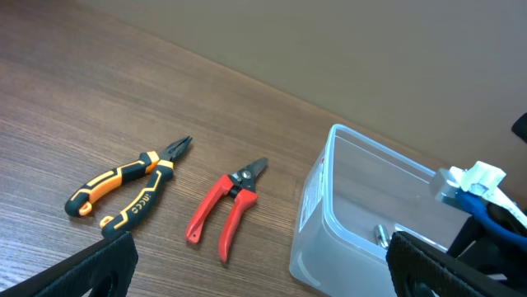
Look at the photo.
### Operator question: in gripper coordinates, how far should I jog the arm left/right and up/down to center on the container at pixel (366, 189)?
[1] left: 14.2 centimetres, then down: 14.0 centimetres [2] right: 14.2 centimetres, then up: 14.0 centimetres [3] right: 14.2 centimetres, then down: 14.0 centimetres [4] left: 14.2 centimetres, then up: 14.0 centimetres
3

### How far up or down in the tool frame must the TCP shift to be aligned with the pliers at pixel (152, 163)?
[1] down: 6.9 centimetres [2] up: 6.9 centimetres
1

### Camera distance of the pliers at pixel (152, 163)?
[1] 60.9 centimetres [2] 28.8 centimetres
2

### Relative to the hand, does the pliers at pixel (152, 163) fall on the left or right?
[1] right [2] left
2

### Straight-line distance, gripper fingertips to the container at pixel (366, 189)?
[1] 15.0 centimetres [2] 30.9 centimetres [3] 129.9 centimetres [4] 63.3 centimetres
2

